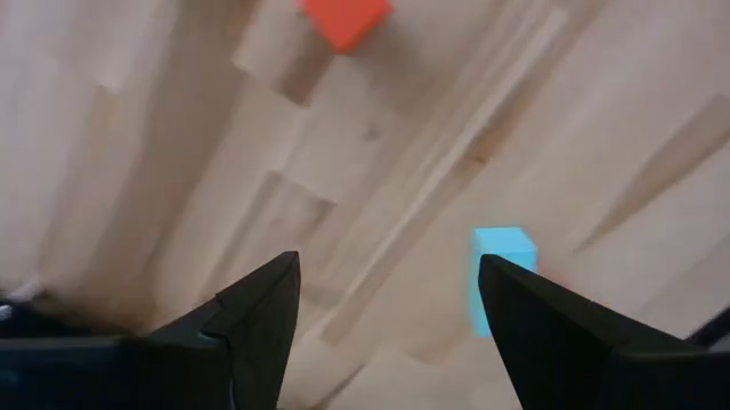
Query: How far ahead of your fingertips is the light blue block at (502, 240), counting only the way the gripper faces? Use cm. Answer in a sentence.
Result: Along where the gripper points, the separation between its tips and the light blue block at (502, 240) is 10.6cm.
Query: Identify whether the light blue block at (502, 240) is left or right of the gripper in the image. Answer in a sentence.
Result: Relative to the gripper, the light blue block at (502, 240) is on the right.
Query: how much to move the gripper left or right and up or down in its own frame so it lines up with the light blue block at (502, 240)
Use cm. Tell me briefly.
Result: The gripper should go 7.1cm right and 3.9cm down.
